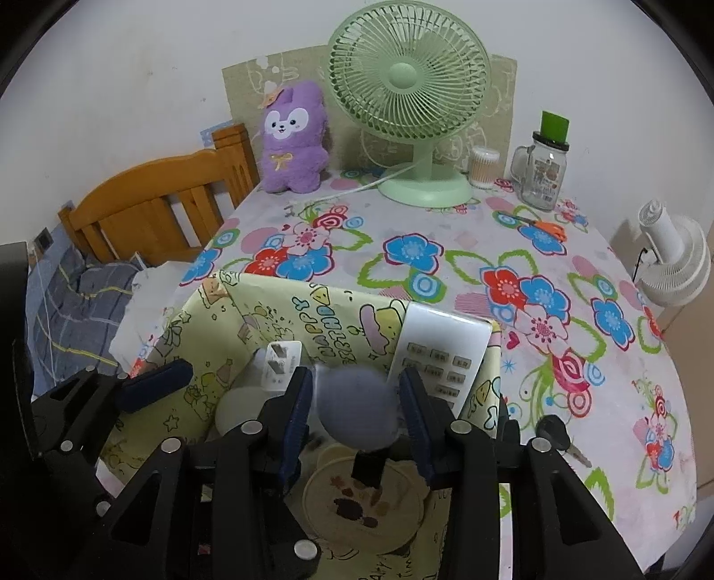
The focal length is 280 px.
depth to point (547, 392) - 19.4 cm
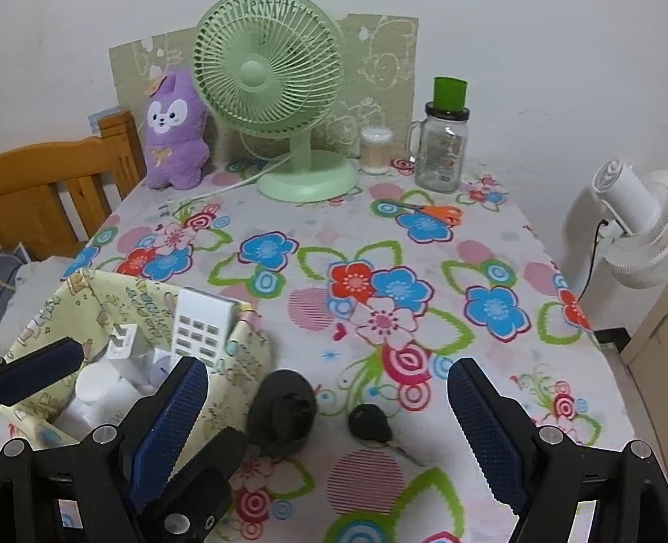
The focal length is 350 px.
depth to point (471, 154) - 64.8 cm
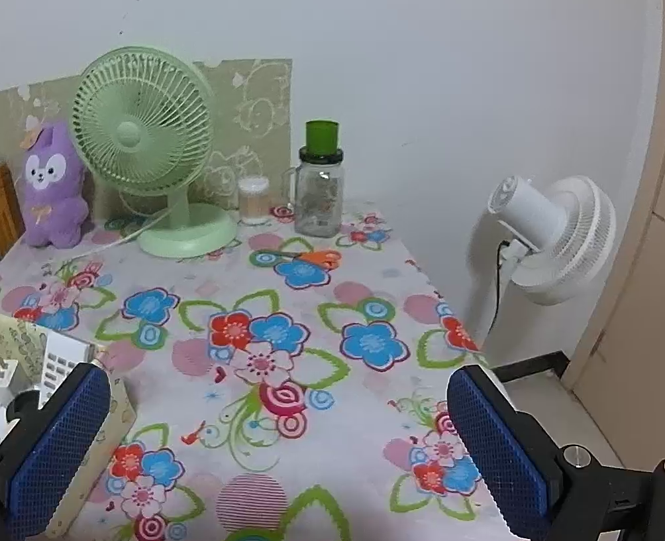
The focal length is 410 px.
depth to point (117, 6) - 50.7 cm
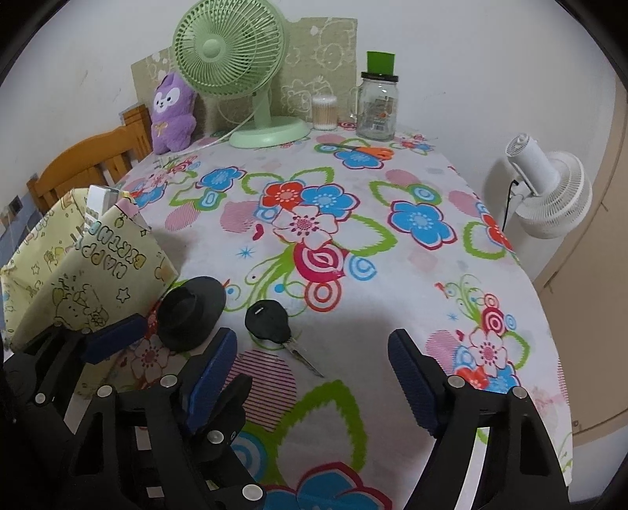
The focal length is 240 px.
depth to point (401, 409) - 12.7 cm
